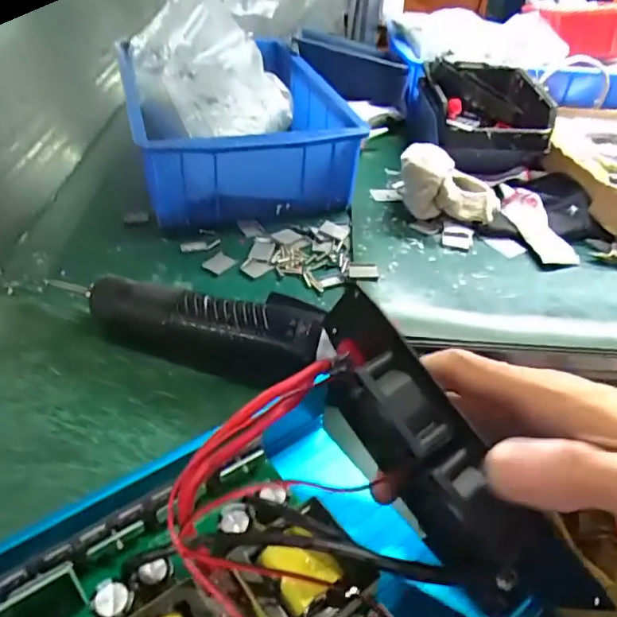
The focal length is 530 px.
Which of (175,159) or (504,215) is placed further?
(504,215)

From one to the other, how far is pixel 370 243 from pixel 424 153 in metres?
0.101

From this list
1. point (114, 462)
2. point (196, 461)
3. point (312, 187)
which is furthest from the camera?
point (312, 187)

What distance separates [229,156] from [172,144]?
0.046 m

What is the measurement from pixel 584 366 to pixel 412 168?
8.39 inches

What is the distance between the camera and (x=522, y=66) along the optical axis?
1.996 ft

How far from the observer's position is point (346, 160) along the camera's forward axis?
18.29 inches

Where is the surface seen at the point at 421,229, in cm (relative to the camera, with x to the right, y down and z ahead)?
(10.4, -7.3, 48.4)

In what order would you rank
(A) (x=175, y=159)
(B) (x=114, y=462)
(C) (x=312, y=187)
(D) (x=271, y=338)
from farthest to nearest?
(C) (x=312, y=187) → (A) (x=175, y=159) → (D) (x=271, y=338) → (B) (x=114, y=462)

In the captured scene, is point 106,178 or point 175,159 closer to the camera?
point 175,159

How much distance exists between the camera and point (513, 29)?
2.112 ft

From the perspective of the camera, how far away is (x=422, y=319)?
0.415m

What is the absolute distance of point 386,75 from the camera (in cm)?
61.9

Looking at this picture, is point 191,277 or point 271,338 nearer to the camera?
point 271,338

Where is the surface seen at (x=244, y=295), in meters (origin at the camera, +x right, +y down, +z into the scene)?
(-0.049, -0.010, 0.404)

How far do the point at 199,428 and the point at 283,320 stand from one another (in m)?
0.082

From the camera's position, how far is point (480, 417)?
0.213 m

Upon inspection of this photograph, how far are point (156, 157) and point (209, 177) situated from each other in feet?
0.151

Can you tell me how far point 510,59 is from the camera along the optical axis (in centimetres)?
60.8

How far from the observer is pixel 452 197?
478 mm

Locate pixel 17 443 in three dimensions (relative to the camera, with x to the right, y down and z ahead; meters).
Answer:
(-0.161, 0.074, 0.291)

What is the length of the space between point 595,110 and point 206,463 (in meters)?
0.641

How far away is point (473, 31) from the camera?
1.932 feet
